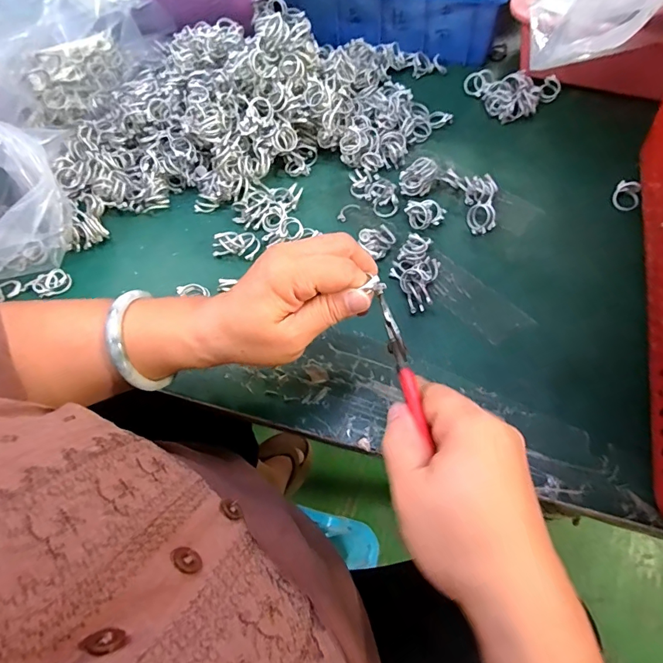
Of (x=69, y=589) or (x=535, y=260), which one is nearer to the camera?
(x=69, y=589)

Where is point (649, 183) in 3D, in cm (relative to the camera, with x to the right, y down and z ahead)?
(29.5, -13.7, 39.9)

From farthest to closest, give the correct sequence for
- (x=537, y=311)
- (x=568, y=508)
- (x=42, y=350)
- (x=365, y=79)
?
1. (x=365, y=79)
2. (x=537, y=311)
3. (x=568, y=508)
4. (x=42, y=350)

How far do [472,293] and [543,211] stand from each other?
0.434 ft

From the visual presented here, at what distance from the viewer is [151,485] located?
0.675 feet

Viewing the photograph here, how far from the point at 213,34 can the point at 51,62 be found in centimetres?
16.2

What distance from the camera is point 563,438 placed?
1.048 ft

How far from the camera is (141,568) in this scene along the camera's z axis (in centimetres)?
17.4

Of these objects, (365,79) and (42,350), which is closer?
(42,350)

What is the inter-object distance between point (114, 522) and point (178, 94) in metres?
0.43

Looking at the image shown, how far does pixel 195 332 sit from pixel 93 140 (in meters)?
0.34

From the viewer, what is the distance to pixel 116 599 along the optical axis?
0.16 m

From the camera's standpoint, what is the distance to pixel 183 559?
0.19 meters

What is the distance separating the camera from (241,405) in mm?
350

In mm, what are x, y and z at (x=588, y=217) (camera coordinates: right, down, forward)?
(252, -111, 421)

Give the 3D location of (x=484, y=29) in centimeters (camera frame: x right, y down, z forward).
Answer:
(17.8, -35.2, 50.1)

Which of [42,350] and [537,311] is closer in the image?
[42,350]

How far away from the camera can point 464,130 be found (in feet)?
1.61

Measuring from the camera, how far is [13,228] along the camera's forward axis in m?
0.39

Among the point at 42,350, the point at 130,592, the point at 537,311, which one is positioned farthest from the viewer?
the point at 537,311

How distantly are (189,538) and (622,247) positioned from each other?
1.399 feet

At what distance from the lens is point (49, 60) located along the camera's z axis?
42.4 cm

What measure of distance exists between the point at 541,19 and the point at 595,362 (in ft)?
1.19
